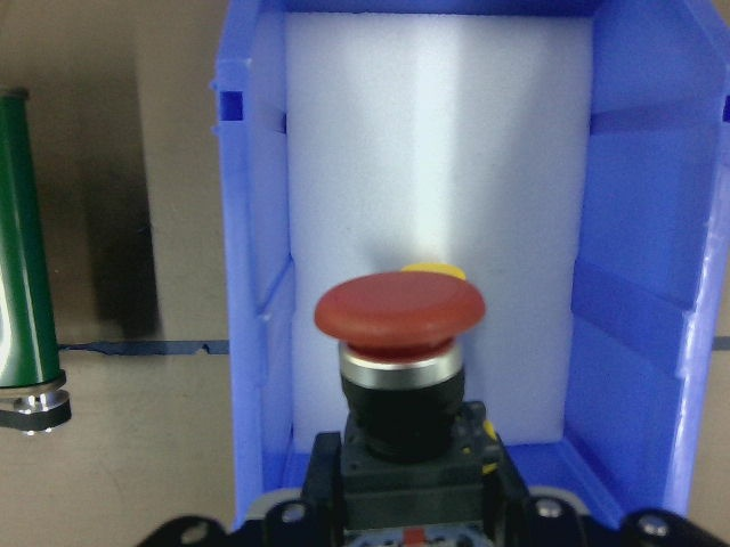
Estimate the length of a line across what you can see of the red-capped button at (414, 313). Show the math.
Real size ≈ 4.7 cm
Endpoints: (315, 313), (484, 313)
Size in pixels = 484 - 315 = 169 px
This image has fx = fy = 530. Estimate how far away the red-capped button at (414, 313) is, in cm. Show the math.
Distance from the camera = focal length × real size / size in pixels = 530 × 4.7 / 169 = 14.7 cm
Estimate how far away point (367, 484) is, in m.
0.13
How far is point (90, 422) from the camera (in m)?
0.35
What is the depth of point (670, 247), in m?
0.24
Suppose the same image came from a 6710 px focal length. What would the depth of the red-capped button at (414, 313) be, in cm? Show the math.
Distance from the camera = focal length × real size / size in pixels = 6710 × 4.7 / 169 = 186.6 cm
